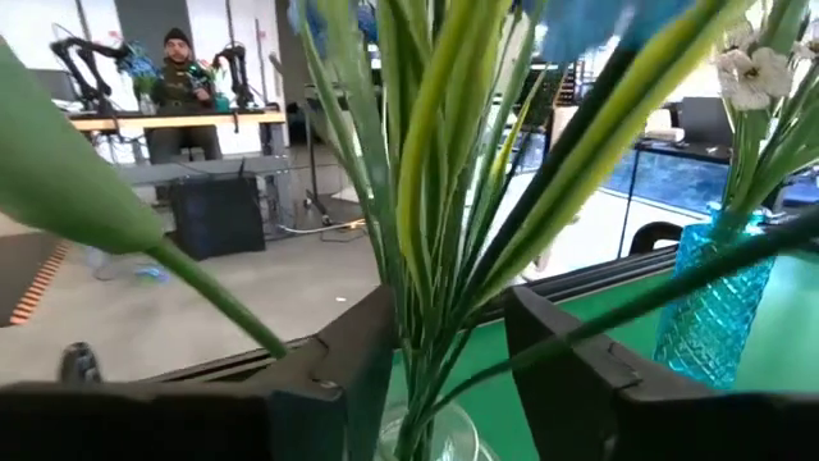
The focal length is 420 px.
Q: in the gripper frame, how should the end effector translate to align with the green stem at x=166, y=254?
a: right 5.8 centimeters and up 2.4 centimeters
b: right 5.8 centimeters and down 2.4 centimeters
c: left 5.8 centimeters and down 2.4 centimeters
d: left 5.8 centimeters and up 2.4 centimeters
d: left 5.8 centimeters and up 2.4 centimeters
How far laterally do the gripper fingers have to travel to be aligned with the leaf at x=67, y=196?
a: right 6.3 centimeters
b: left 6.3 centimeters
b: left 6.3 centimeters
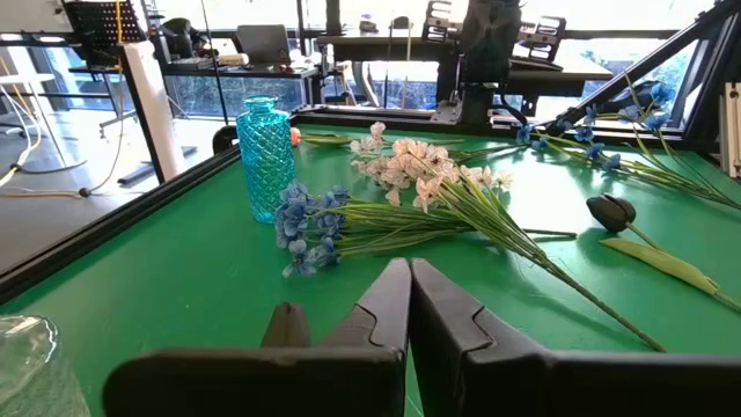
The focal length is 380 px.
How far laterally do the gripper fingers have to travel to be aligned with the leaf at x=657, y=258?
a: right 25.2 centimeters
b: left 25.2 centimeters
a: right 25.2 centimeters
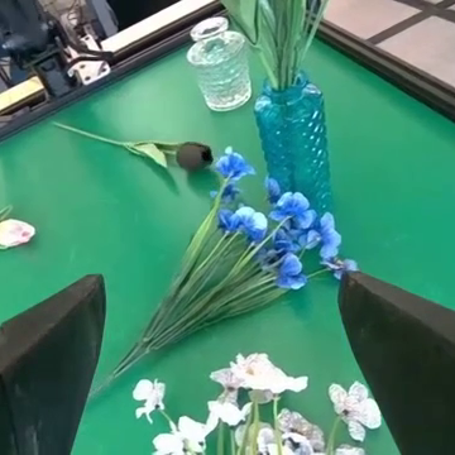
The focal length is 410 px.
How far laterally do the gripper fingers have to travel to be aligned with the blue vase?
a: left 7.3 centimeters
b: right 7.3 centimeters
b: right 7.3 centimeters
